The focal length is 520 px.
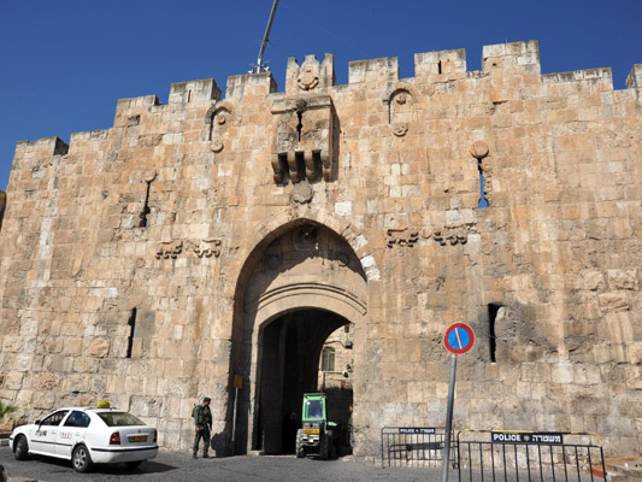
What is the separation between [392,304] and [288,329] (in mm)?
7770

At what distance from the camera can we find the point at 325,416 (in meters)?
12.8

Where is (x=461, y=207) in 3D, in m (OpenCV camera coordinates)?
(3.14, -0.74, 11.66)

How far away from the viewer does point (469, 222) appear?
1151cm

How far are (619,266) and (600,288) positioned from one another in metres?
0.60

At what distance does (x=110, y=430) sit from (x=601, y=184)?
10.8 metres

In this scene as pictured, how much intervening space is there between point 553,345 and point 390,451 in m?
3.87

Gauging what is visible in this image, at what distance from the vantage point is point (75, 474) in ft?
28.3

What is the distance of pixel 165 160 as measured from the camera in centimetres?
1386

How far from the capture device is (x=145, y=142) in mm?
14176

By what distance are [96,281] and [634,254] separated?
12.4 metres

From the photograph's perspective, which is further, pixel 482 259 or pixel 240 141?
pixel 240 141

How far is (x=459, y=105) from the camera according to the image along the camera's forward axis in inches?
488

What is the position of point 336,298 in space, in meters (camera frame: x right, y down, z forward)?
(0.37, 1.38, 12.54)

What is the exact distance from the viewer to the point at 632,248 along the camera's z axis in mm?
10634

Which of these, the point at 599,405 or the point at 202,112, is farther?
the point at 202,112

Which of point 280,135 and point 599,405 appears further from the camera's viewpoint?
point 280,135

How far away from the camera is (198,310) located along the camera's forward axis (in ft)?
40.7

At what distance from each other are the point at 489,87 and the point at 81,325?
459 inches

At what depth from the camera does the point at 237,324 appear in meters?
12.5

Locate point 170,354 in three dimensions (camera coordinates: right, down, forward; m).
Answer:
(-3.59, 2.71, 12.25)
